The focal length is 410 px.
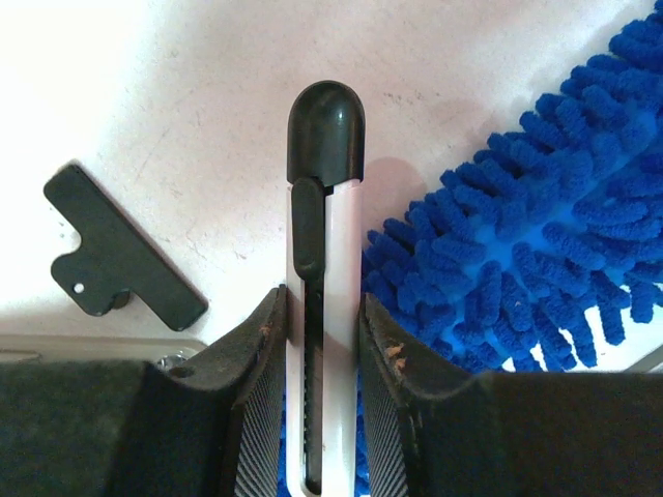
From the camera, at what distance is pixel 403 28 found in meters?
0.17

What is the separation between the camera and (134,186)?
0.21 meters

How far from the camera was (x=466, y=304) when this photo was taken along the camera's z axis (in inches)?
6.45

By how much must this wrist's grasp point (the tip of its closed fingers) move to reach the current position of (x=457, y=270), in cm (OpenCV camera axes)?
(5.2, -1.0, 1.2)

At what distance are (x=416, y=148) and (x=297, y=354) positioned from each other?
0.340 feet

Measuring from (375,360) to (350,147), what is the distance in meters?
0.07

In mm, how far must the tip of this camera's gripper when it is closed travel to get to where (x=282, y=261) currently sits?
58

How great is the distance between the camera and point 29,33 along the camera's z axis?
19.8 cm

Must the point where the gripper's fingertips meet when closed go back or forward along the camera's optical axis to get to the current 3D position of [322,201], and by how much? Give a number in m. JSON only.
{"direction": "back", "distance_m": 0.021}

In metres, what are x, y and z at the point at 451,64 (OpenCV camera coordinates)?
(0.051, -0.079, 0.172)

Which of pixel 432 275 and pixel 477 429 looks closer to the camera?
pixel 477 429

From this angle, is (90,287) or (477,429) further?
(90,287)

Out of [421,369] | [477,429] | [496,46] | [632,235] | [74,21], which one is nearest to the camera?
[477,429]

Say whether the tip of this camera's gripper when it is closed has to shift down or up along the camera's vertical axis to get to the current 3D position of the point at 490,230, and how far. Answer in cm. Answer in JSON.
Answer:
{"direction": "up", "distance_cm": 2.6}

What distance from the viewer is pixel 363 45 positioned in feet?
0.58

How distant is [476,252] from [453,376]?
94mm

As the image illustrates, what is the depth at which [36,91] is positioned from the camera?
0.20 m

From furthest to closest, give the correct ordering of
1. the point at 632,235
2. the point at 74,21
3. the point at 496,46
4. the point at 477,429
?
the point at 74,21
the point at 496,46
the point at 632,235
the point at 477,429

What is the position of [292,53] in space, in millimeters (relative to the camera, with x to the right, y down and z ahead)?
(-17, -88, 181)

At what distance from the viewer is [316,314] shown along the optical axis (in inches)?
5.30

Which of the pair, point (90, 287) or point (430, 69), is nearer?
point (430, 69)

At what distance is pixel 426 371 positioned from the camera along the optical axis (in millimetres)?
78

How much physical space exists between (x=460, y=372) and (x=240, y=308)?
0.494ft

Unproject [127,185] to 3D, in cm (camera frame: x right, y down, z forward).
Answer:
(-10.3, -3.4, 20.7)

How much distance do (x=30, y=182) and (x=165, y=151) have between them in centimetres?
8.1

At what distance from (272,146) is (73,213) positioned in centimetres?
10.7

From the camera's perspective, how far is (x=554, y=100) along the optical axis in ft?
0.52
